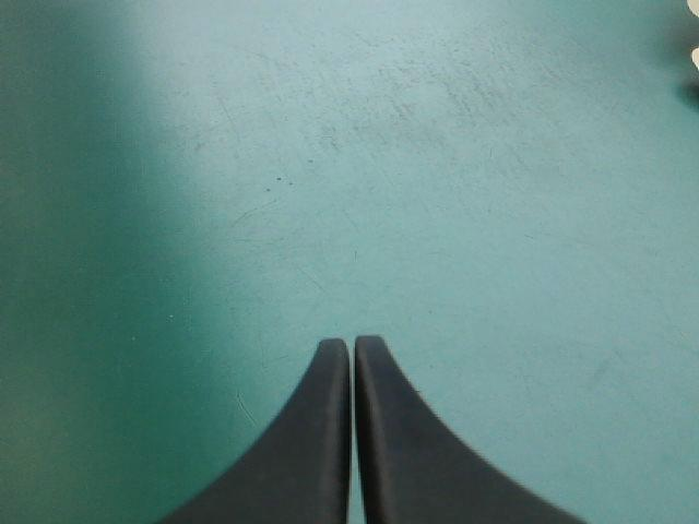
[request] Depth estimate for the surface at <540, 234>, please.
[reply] 36.3 cm
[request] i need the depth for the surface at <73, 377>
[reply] 30.3 cm
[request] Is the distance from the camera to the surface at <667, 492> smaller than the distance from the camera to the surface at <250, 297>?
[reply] yes
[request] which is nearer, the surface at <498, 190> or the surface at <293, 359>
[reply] the surface at <293, 359>
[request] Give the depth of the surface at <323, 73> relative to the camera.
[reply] 50.7 cm
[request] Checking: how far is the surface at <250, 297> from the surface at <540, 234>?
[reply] 19.5 cm
